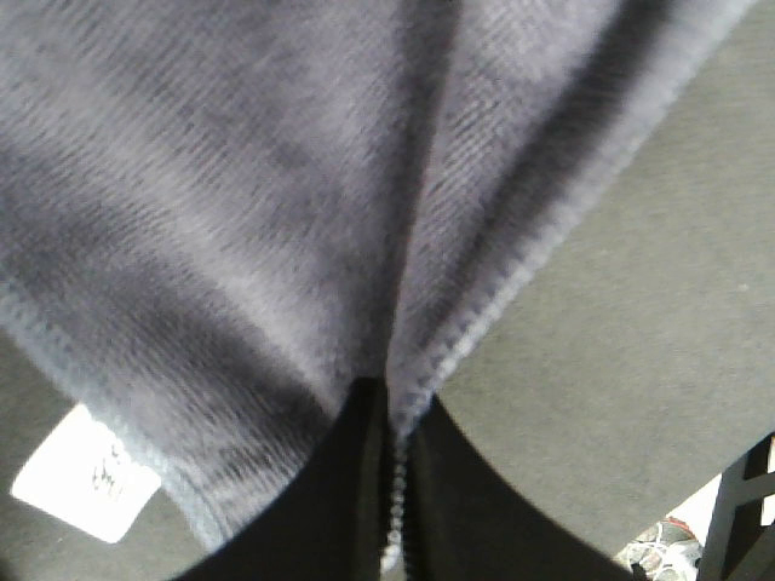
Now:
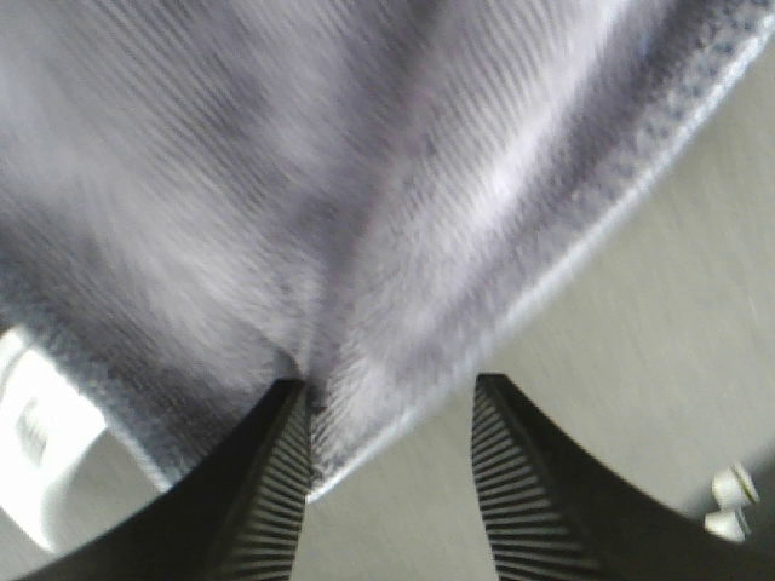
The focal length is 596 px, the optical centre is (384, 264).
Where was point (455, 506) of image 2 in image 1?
hidden
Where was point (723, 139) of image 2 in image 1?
[679, 122]
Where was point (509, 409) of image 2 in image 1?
on the gripper
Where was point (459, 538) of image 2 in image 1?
hidden
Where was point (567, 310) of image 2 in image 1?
[564, 286]
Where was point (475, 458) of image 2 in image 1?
on the gripper
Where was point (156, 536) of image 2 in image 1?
on the gripper
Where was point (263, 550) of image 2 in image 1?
on the gripper
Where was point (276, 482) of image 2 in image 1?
on the gripper
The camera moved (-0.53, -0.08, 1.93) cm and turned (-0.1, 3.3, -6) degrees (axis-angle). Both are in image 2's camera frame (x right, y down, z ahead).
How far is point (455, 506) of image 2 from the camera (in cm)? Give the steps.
Same point in image 1: hidden, so can't triangulate
Depth ≈ 17.5 cm
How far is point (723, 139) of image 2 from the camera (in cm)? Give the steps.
Same point in image 1: (679, 122)
Lens distortion: small
Corrected for the turn = (679, 122) rotated by (0.1, -3.3, 6) degrees = (650, 154)
Shift in x = 650 − 723 = -73 px
Pixels from centre = 650 − 384 = 266 px
Depth = (focal length × move right − pixels from centre × move ahead) ÷ shift = (596 × (-0.53) − 266 × 1.93) ÷ (-73) = (-315.88 − 513.38) ÷ (-73) = -829.26 ÷ (-73) = 11.4 cm
